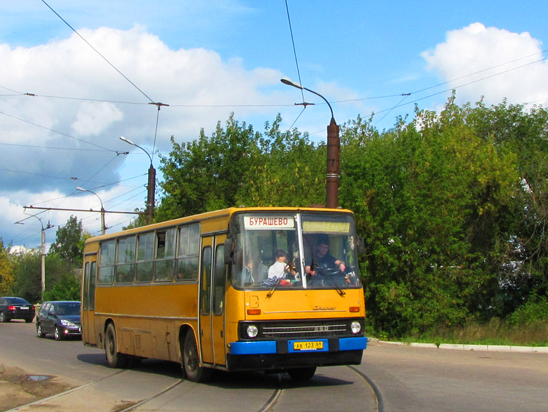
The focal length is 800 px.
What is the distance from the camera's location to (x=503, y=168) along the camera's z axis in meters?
31.7

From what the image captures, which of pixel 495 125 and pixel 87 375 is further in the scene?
pixel 495 125

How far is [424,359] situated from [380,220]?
8.41m

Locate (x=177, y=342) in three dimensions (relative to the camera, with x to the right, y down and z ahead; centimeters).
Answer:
(-169, 240, 1399)

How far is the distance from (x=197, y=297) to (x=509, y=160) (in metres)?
21.6

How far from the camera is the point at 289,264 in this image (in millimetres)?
12223

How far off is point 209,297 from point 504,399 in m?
4.73

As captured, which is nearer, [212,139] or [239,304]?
[239,304]

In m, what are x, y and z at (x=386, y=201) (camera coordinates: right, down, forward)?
(3.63, -0.14, 25.76)

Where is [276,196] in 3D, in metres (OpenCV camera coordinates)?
(0.10, -0.40, 32.16)

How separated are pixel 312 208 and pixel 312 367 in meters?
2.66

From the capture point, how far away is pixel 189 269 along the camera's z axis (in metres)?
13.7

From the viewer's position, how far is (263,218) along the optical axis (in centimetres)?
1238

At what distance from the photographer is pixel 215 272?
12.7m

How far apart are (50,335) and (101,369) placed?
15183 millimetres

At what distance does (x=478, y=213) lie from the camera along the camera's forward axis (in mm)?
32086

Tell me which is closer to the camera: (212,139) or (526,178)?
(526,178)

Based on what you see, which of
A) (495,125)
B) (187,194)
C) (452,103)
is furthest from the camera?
(495,125)

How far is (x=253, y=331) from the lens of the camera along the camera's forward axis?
1173 cm

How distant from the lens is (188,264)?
1381 cm

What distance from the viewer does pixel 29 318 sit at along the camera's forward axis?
49.1 m

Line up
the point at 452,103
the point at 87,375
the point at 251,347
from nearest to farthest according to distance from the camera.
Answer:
the point at 251,347, the point at 87,375, the point at 452,103

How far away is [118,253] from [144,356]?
2624 mm
